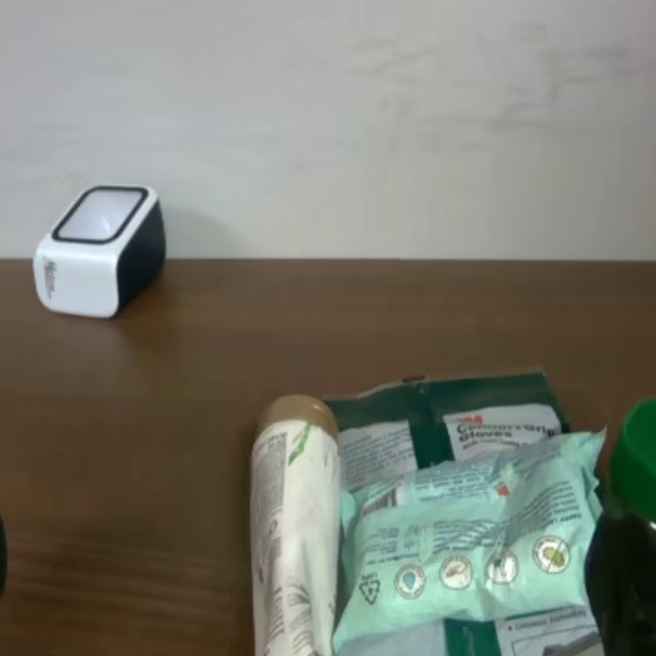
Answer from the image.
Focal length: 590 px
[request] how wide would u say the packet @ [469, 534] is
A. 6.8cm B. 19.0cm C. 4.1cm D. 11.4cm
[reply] A. 6.8cm
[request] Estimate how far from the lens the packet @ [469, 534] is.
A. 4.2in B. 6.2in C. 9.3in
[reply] C. 9.3in
